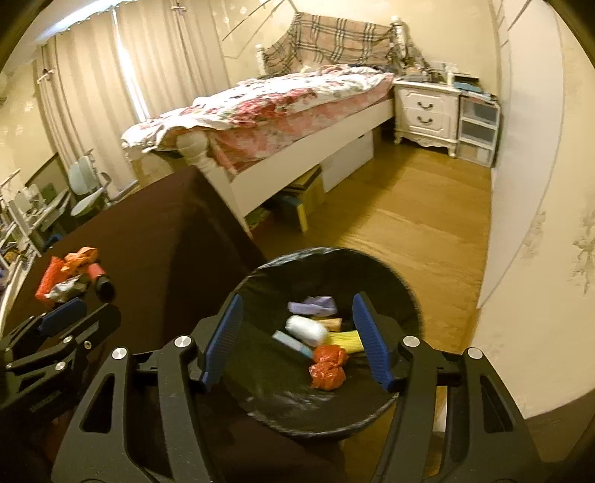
The white wad at (307, 329) — depth, in cm? Tell me briefly.
The depth of the white wad at (307, 329) is 32.6 centimeters.
Depth estimate for the bin at (260, 275), please. I need it in cm. Tell me briefly.
The range from the camera to the bin at (260, 275) is 34.8 centimeters.
Next, the distance between pixel (392, 120) and the red crumpled bag at (328, 366). I need it in cm. Tell me briefly.
Going straight from pixel (392, 120) to the red crumpled bag at (328, 366) covers 195.1 centimeters.
Camera distance of pixel (367, 189), in cm? Tell me briefly.
Looking through the camera, pixel (367, 189) is about 125.6 centimeters away.
Can you tell how far pixel (263, 154) is from the camera, in cm? Tell me briefly.
In this image, the depth of pixel (263, 154) is roughly 79.8 centimeters.
What's the range from the camera to the pale blue packet at (292, 344), in cm? Tell me briefly.
The depth of the pale blue packet at (292, 344) is 32.0 centimeters.
